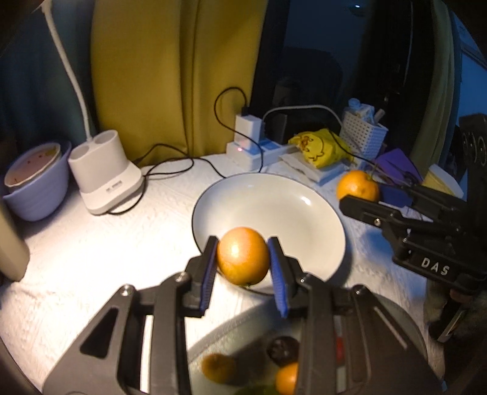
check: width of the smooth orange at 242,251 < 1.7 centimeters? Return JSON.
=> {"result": false}
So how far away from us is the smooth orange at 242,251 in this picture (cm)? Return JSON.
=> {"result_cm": 9.2}
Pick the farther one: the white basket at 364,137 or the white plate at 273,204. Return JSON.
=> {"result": "white basket"}
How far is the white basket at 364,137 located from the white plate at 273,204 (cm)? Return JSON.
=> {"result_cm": 31.2}
